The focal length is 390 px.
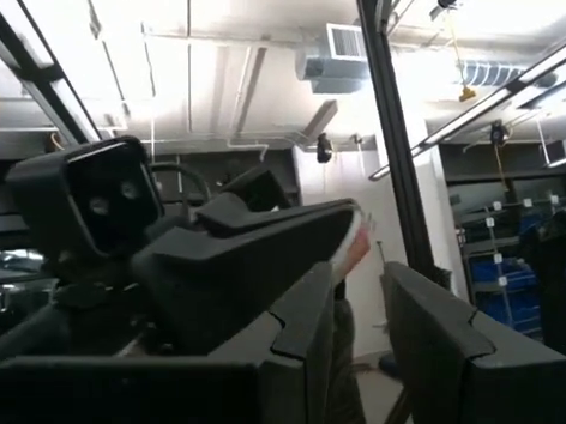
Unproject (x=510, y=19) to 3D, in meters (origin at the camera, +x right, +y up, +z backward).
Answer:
(1.892, 1.609, -3.038)

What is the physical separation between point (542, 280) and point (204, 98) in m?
3.629

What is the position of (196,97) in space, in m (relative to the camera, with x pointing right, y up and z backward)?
(-0.819, 1.096, -3.831)

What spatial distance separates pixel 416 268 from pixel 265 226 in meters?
0.529

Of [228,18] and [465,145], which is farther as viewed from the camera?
[465,145]

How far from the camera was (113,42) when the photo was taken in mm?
3030

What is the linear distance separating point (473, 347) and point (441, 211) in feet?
16.386

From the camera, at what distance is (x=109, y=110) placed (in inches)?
151.78

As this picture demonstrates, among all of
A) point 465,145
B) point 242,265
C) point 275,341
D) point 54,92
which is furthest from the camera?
point 465,145

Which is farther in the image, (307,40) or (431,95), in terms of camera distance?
(431,95)

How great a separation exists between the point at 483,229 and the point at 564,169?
71.14 inches

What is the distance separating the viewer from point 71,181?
0.567 ft

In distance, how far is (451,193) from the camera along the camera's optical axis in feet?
16.202

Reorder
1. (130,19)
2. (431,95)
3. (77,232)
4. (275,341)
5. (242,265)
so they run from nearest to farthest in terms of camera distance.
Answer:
1. (275,341)
2. (242,265)
3. (77,232)
4. (130,19)
5. (431,95)

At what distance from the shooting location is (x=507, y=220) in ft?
15.679

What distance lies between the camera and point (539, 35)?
10.690 ft

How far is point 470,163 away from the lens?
5138 mm

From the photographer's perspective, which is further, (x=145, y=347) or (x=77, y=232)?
(x=77, y=232)

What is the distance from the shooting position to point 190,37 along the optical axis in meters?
3.021

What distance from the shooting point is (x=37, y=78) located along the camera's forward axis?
7.158ft

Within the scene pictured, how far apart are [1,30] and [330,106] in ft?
9.492

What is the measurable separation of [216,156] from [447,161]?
3108 mm

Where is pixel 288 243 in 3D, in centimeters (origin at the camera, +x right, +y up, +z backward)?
(0.2, -1.2, -14.3)
